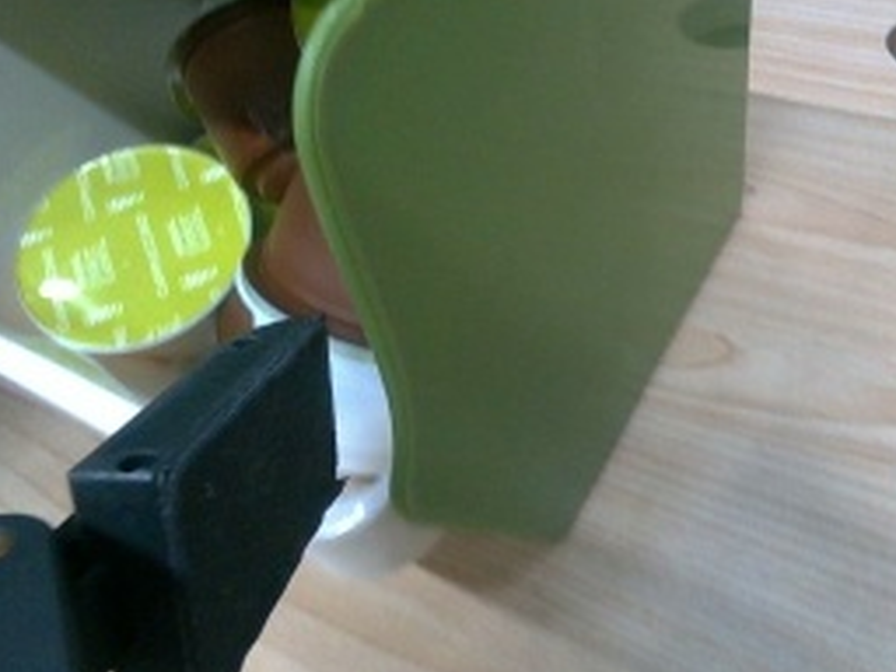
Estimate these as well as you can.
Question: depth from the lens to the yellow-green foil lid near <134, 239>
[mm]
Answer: The depth is 166 millimeters.

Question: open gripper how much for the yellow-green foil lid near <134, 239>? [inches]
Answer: About 2.0 inches across.

